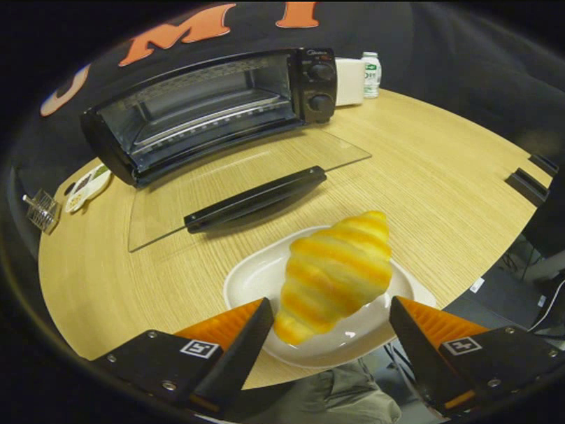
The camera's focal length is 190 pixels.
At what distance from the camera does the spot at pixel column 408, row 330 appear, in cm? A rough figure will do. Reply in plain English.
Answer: The camera is separated from the spot at pixel column 408, row 330 by 7 centimeters.
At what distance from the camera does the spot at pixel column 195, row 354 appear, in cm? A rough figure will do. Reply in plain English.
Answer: The camera is separated from the spot at pixel column 195, row 354 by 5 centimeters.
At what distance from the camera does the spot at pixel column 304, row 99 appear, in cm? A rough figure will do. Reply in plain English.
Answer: The camera is separated from the spot at pixel column 304, row 99 by 27 centimeters.
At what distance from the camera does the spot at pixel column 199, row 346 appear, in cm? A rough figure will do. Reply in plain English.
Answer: The camera is separated from the spot at pixel column 199, row 346 by 6 centimeters.
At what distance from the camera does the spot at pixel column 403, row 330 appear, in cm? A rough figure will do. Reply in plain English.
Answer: The camera is separated from the spot at pixel column 403, row 330 by 8 centimeters.
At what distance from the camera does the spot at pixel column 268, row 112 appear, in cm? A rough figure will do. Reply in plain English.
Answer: The camera is separated from the spot at pixel column 268, row 112 by 29 centimeters.
